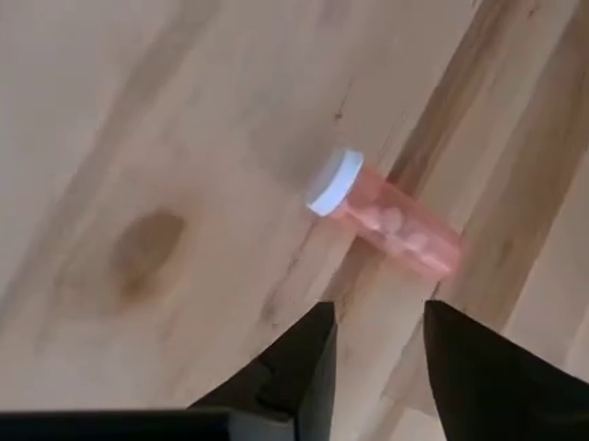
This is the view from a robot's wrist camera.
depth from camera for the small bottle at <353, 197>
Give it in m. 0.148 metres
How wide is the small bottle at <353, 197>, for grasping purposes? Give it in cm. 2.1 centimetres
